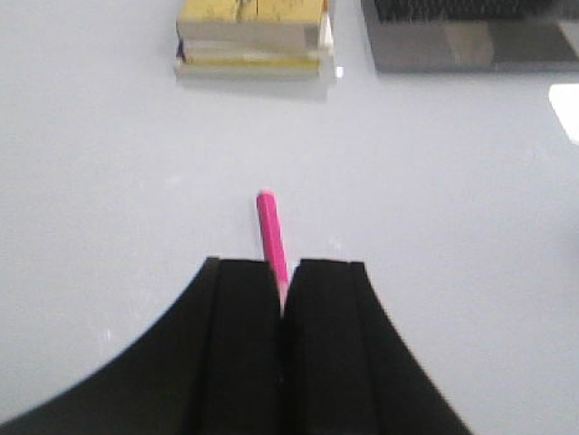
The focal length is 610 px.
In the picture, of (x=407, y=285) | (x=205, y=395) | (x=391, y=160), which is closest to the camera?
(x=205, y=395)

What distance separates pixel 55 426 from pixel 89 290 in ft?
1.32

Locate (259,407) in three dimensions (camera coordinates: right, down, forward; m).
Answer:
(-0.004, 0.024, 0.081)

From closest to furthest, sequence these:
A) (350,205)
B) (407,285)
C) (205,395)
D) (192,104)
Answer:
(205,395)
(407,285)
(350,205)
(192,104)

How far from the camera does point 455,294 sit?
45.8 centimetres

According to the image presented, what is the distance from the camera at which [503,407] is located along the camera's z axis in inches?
16.00

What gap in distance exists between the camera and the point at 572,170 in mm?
542

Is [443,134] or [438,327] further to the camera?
[443,134]

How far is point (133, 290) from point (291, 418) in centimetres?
38.9

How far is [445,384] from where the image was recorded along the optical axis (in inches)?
16.31

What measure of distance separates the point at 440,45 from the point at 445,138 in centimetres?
13.4

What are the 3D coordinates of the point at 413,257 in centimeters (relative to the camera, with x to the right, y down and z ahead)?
(9.6, 3.0, 47.8)

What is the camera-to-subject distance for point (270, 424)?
0.256 ft

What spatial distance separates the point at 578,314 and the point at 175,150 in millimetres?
349

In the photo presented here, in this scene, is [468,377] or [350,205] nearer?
[468,377]

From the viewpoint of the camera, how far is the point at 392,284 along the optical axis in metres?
0.46

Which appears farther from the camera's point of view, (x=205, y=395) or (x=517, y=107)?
(x=517, y=107)

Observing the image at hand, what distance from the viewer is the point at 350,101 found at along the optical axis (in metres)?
0.60

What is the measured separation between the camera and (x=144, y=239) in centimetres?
48.3

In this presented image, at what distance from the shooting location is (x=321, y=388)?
83 mm

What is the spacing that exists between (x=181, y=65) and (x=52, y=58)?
0.465 ft

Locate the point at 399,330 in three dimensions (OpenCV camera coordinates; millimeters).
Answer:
(77, 79, 438)
